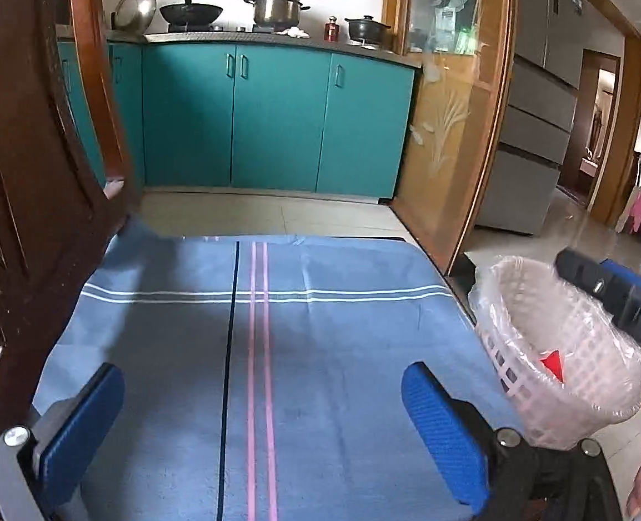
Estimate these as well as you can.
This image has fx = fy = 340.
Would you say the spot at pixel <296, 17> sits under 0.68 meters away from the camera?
no
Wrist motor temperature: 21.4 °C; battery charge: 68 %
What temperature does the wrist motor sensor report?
The wrist motor sensor reports 21.4 °C.
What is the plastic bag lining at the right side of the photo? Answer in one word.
Basket
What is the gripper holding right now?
Nothing, its jaws are open
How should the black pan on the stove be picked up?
By its handle, checking for heat
